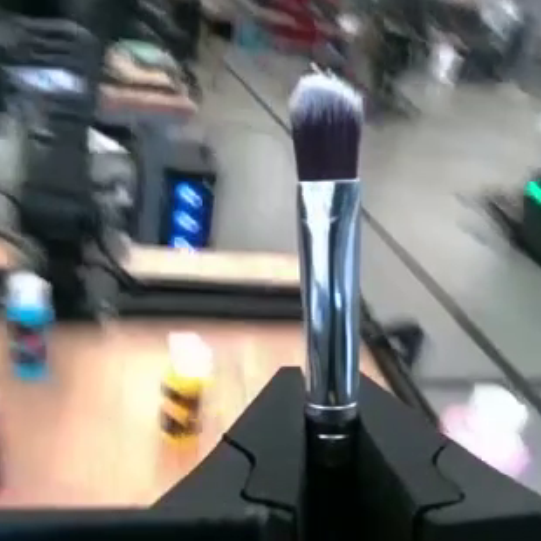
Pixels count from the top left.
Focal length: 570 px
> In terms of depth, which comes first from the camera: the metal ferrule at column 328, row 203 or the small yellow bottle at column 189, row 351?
the metal ferrule
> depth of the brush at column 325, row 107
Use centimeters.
about 8 centimeters
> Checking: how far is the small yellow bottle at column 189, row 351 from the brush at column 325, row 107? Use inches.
about 16 inches
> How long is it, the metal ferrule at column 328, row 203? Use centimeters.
about 4 centimeters
